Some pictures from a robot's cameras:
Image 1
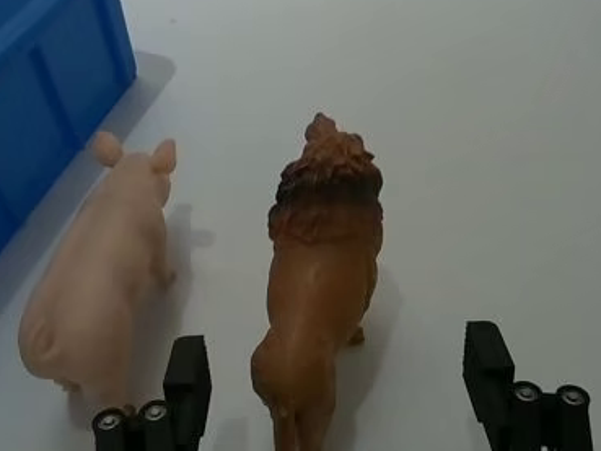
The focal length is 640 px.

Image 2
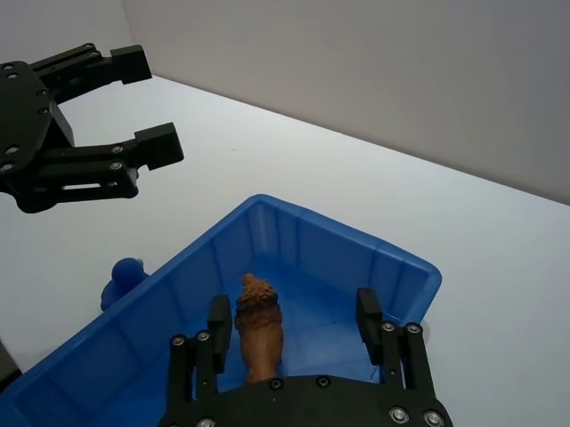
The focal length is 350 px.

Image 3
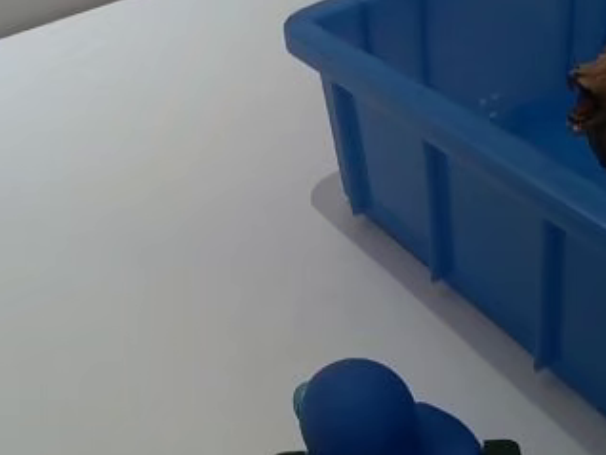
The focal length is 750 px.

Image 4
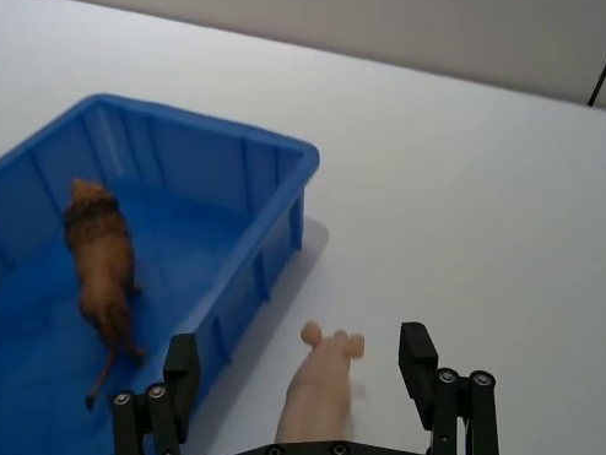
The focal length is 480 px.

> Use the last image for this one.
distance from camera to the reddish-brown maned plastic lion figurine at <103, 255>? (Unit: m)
0.257
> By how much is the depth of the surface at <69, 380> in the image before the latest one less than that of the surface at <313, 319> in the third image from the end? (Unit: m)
0.079
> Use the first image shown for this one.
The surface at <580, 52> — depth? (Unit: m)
0.321
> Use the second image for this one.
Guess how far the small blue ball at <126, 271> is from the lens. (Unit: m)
0.310
